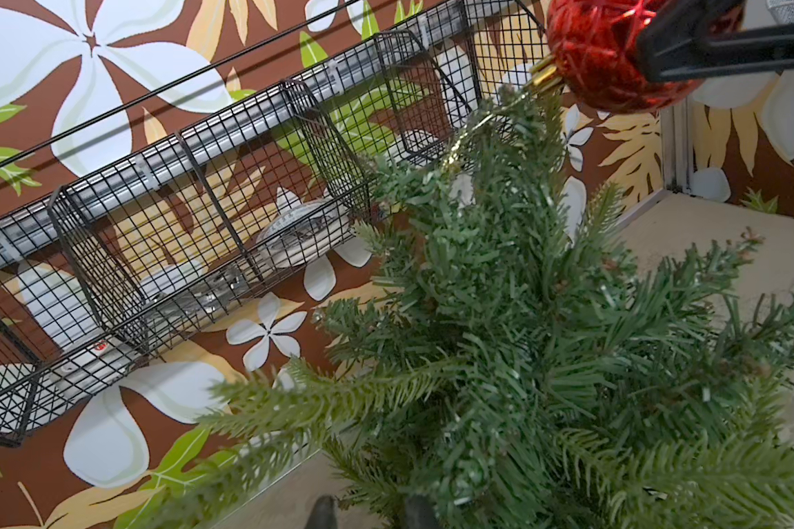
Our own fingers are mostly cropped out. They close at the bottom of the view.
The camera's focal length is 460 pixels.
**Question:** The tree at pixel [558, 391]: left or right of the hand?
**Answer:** right

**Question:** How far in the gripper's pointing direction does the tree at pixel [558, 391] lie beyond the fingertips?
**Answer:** 9.2cm

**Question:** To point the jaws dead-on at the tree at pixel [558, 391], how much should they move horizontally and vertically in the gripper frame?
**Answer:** 8.1cm to the right and 4.8cm down

